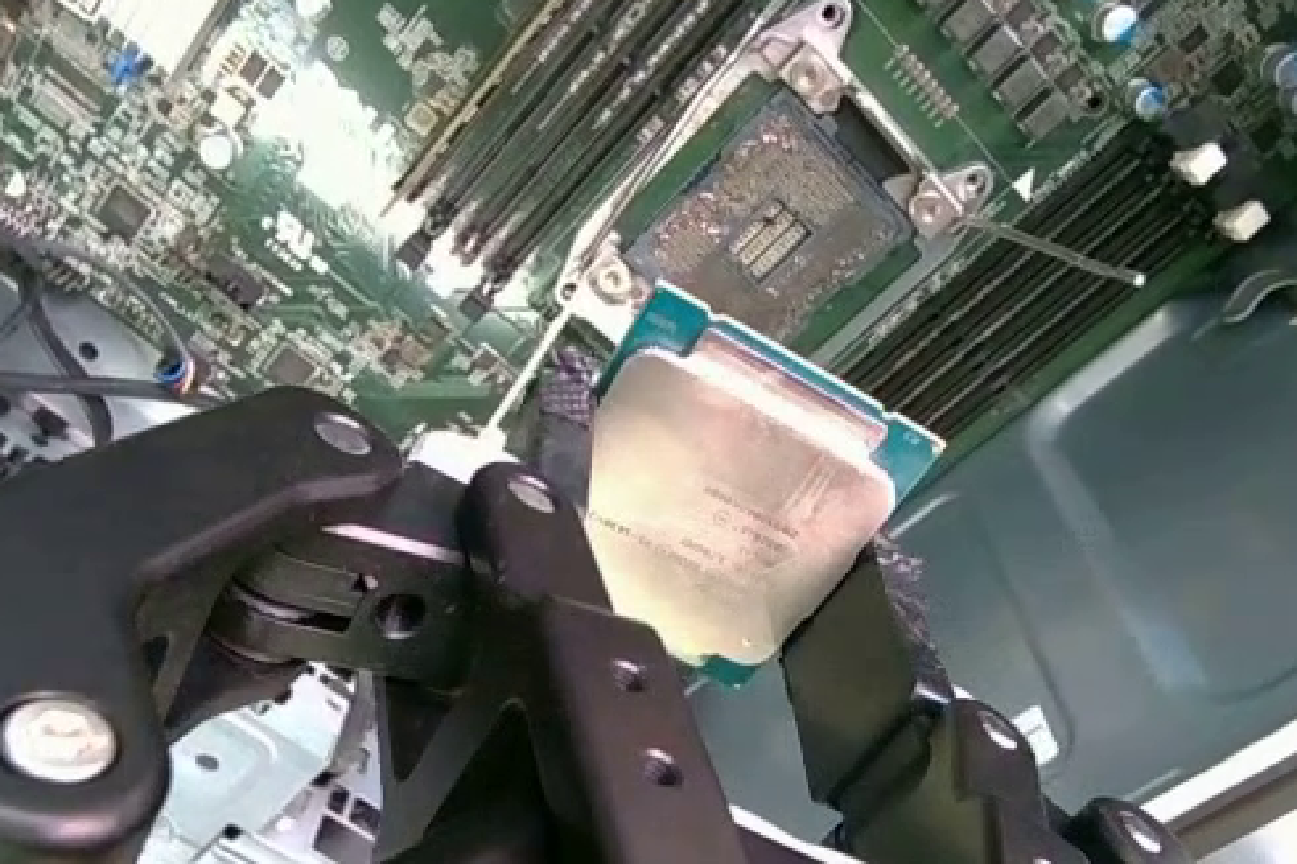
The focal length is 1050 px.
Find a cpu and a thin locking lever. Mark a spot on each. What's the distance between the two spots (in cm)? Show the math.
Cpu: pixel (743, 492), depth: about 14.3 cm
Thin locking lever: pixel (1060, 247), depth: about 27.5 cm
Offset in the image plane: about 12.5 cm
Depth offset = 27.5 - 14.3 = 13.2 cm
Total distance = sqrt(offset in the image plane^2 + depth offset^2) = sqrt(12.5^2 + 13.2^2) = 18.2 cm
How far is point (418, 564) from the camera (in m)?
0.102
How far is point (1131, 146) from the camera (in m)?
0.259
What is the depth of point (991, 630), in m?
0.263
